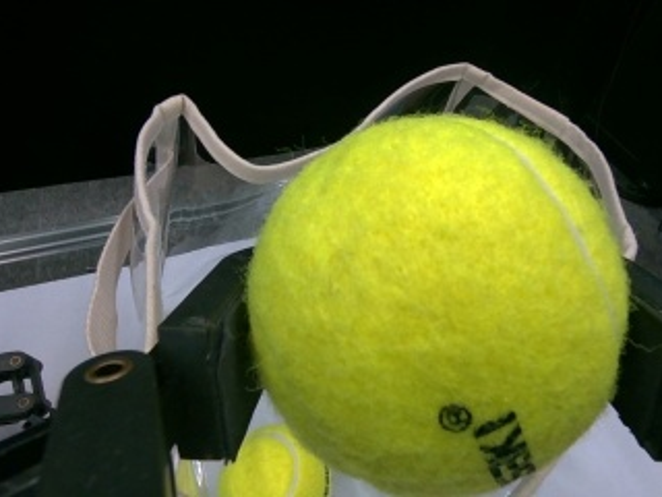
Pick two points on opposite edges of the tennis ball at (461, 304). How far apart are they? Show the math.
Physical size: about 6.0 cm
Opposite edges: (249, 304), (627, 304)
Apparent size = 627 - 249 = 378 px
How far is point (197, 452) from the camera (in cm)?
7.2
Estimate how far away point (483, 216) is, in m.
0.06
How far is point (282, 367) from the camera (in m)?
0.07
